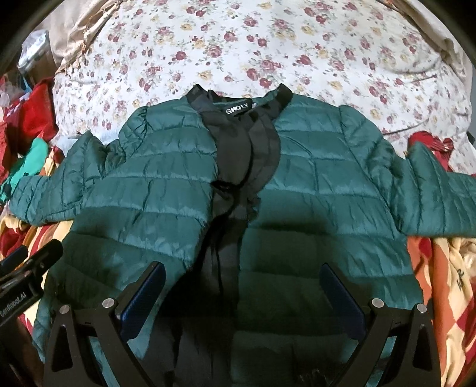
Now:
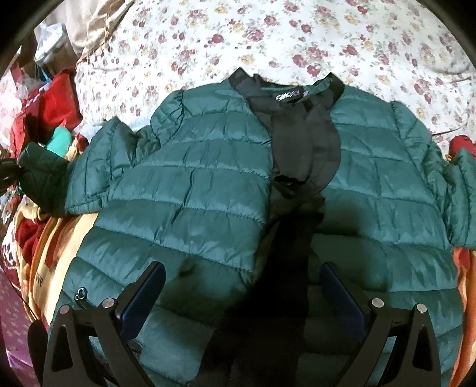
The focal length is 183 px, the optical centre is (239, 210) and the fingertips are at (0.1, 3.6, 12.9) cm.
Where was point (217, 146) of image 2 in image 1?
[171, 158]
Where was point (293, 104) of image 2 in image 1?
[240, 116]
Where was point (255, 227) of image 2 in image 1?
[197, 225]
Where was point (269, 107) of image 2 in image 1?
[218, 121]
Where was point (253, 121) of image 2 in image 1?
[204, 134]
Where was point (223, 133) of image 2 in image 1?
[178, 146]
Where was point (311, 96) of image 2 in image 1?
[257, 107]
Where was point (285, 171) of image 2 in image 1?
[225, 177]
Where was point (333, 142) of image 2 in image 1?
[272, 148]
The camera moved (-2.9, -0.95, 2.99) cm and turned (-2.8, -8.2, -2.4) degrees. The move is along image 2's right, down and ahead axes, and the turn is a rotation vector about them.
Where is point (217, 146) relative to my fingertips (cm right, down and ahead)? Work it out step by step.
Same point in image 1: (171, 158)
Lens distortion: too large to triangulate
Depth ≈ 21.2 cm
Right of the camera ≈ -2.8 cm
Down from the camera ≈ -7.8 cm
From the fingertips = (right, down, depth) − fingertips = (-2.8, -7.8, 21.2) − (0.1, 3.6, 12.9) = (-2.9, -11.4, 8.3) cm
Would closing now pinch that exact spot? no
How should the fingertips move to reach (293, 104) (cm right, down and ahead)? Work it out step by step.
Same point in image 1: (240, 116)
Lens distortion: too large to triangulate
Depth ≈ 20.6 cm
Right of the camera ≈ 7.2 cm
Down from the camera ≈ -14.2 cm
From the fingertips = (right, down, depth) − fingertips = (7.2, -14.2, 20.6) − (0.1, 3.6, 12.9) = (7.1, -17.8, 7.7) cm
Would closing now pinch that exact spot? no
